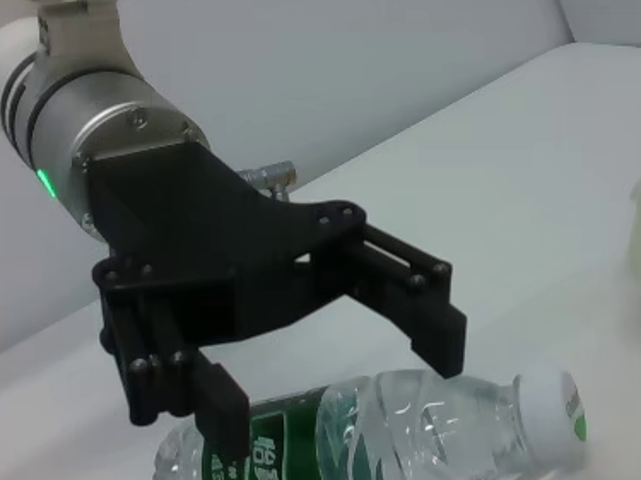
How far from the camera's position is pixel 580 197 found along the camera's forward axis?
0.618 metres

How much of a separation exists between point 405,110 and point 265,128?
0.125 metres

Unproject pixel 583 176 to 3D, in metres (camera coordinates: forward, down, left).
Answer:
(0.643, -0.040, -0.165)

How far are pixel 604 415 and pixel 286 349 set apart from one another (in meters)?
0.230

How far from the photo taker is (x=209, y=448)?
0.427 m

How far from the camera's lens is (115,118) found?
370 mm

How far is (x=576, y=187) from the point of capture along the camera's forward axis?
2.084 feet

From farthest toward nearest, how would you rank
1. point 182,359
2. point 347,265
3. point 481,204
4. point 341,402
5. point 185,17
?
point 185,17
point 481,204
point 341,402
point 347,265
point 182,359

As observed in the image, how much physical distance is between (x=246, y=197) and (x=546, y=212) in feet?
1.080

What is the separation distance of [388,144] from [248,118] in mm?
121

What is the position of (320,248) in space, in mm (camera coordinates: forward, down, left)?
(313, 3, 0)

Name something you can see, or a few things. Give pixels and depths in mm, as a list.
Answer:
- bottle (363, 463): 396 mm

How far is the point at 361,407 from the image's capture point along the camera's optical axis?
407mm

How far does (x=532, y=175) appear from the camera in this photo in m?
0.681

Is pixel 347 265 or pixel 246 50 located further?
pixel 246 50

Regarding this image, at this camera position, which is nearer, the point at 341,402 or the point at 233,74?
the point at 341,402

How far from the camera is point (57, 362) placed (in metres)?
0.750

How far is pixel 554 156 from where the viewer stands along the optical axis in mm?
692
